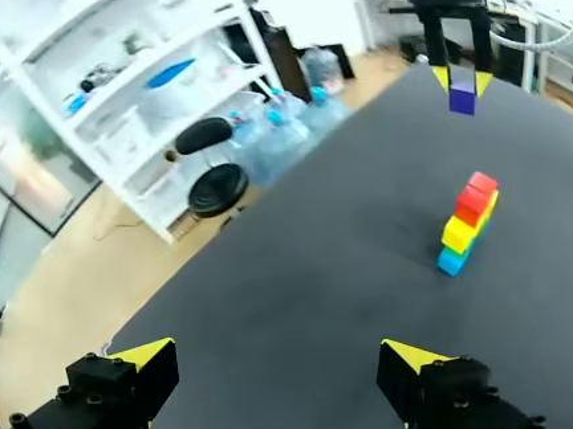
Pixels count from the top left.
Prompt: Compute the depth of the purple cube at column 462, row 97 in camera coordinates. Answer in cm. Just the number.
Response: 24.4

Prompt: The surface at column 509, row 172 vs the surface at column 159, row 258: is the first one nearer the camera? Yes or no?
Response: Yes.

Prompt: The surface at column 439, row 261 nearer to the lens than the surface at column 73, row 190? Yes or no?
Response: Yes.

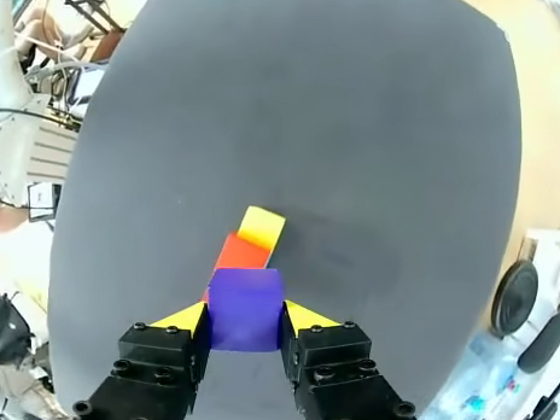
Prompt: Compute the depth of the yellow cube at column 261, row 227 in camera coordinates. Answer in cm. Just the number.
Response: 19.3

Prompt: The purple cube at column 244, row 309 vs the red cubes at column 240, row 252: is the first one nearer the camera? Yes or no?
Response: Yes.

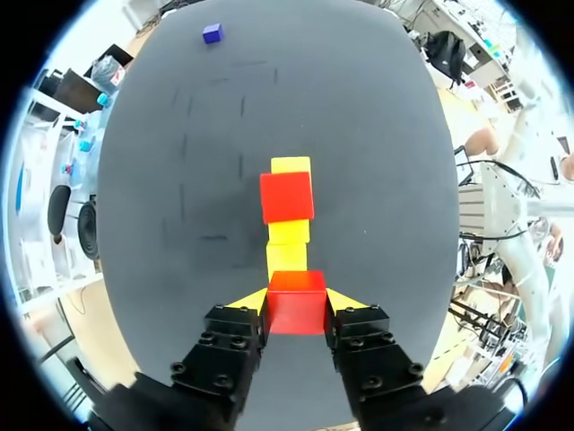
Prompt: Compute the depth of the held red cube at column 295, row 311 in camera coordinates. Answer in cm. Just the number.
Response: 9.6

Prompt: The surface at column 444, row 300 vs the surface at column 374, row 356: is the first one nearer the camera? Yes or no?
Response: No.

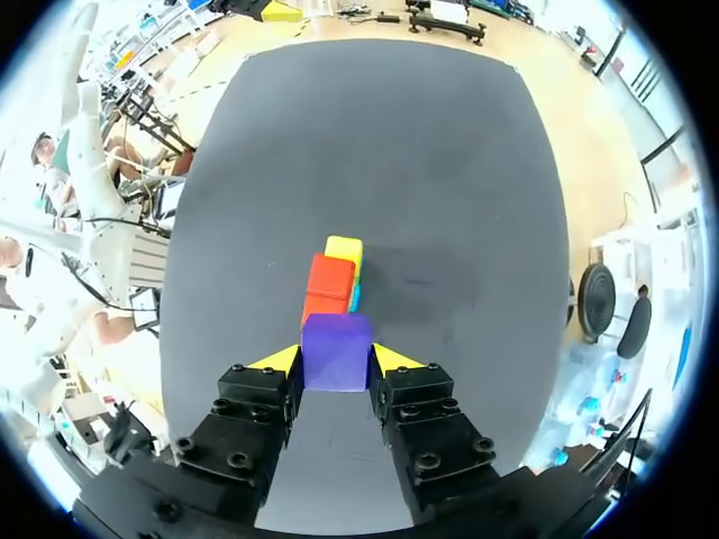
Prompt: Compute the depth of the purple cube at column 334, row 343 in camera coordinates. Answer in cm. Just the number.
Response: 8.9

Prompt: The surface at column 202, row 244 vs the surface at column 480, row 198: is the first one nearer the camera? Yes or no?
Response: No.

